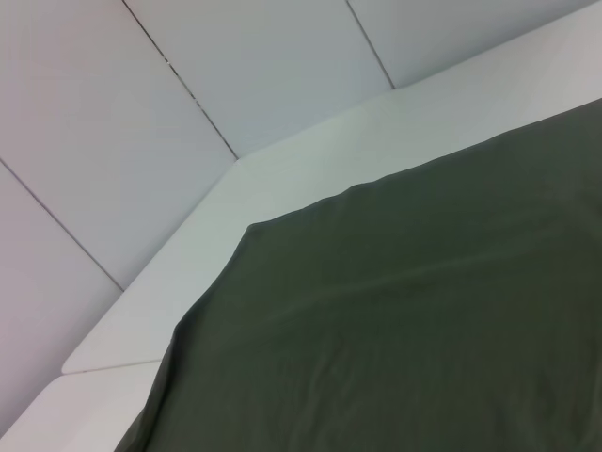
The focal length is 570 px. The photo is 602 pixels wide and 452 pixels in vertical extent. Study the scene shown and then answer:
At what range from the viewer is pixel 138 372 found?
0.653 metres

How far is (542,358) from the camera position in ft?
1.153

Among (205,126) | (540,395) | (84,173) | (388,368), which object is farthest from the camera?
(205,126)

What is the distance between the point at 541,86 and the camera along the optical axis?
0.655m

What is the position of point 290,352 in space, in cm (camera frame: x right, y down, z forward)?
(-1.5, 11.2, 51.1)

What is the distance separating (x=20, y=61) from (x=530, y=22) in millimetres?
737

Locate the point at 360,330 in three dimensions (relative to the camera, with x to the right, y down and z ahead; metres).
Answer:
(0.045, 0.086, 0.476)

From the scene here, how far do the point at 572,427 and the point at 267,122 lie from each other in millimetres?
855

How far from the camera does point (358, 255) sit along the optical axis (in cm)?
58.0

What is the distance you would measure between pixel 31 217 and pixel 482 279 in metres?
0.665

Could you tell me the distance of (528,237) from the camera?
45.2 cm

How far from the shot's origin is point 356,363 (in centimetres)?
44.5

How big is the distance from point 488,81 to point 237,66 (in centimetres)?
44.8

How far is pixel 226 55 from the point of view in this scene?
3.262 feet

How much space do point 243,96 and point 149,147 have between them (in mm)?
193

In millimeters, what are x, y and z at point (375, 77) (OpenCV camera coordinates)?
(114, -247, 941)

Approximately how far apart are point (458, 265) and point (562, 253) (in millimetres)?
83

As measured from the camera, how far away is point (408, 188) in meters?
0.638

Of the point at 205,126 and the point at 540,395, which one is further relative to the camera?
the point at 205,126

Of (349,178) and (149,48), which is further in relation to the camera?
(149,48)

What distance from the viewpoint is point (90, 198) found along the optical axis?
2.983ft

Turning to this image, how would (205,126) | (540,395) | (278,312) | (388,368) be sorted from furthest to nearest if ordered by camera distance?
(205,126) > (278,312) > (388,368) > (540,395)
